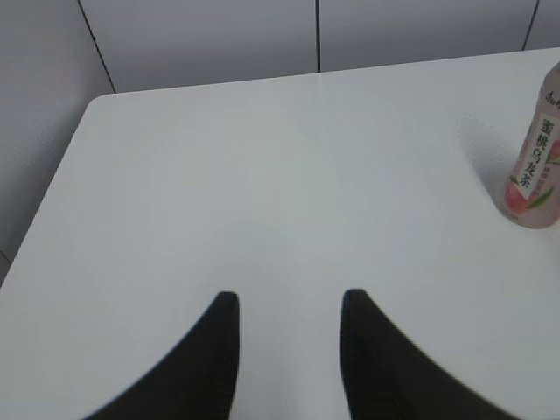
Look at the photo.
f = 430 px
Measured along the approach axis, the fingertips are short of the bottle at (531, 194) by 297mm.
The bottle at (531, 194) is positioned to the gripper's right.
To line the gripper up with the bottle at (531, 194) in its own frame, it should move 240mm to the right and 75mm down.
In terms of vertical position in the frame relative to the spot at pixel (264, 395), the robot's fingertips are further up.
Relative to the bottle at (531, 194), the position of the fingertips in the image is lower.
